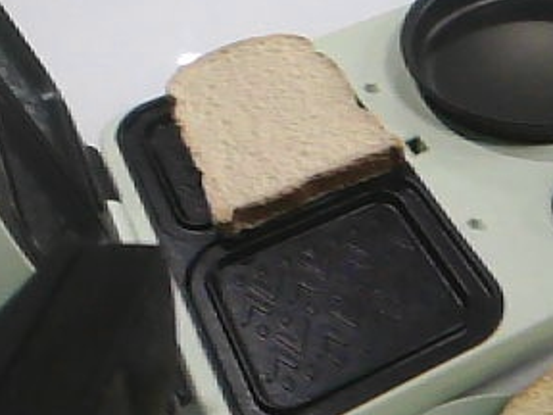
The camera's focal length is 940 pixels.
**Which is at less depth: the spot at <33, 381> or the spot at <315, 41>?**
spot at <33, 381>

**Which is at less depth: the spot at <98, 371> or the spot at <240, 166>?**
spot at <98, 371>

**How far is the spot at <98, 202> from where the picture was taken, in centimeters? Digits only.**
48.6

